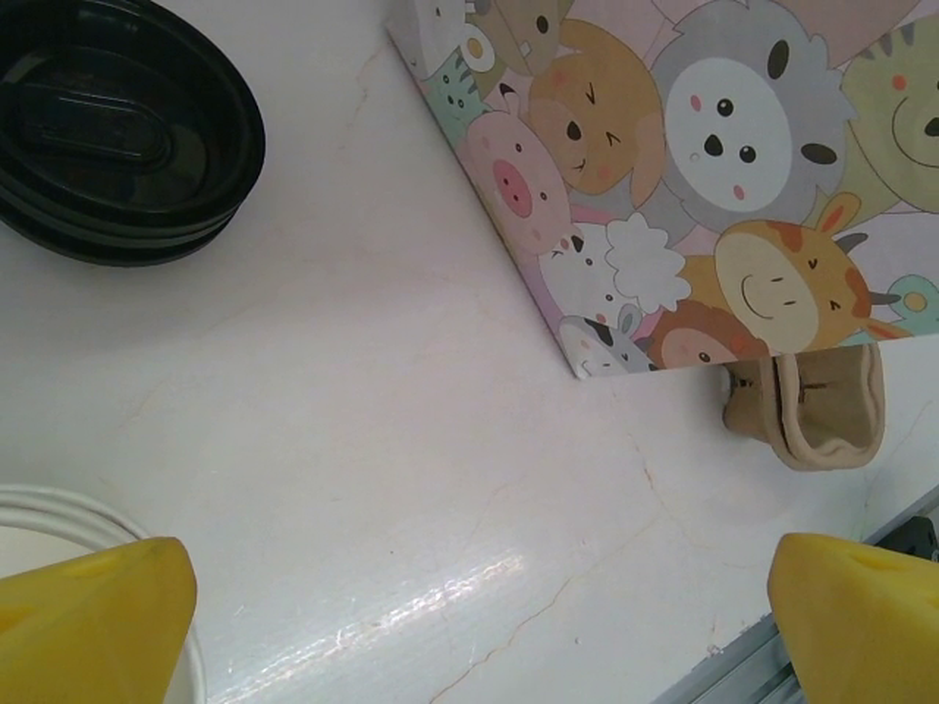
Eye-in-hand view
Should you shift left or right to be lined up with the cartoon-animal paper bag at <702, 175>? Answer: For the cartoon-animal paper bag at <702, 175>, it's right.
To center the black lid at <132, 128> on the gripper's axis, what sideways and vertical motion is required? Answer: It's 12.1 centimeters to the left and 5.6 centimeters up.
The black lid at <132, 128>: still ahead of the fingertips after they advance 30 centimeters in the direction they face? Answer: No
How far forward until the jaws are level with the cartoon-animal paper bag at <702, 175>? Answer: 12.6 centimeters in the pointing direction.
